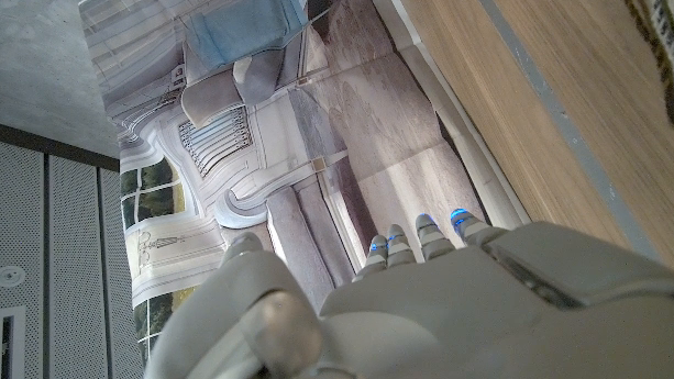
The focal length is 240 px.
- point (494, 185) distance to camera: 37.5 centimeters.
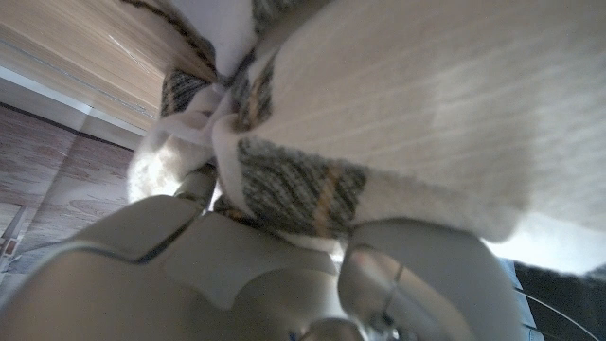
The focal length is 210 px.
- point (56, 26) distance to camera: 16.7 centimeters.
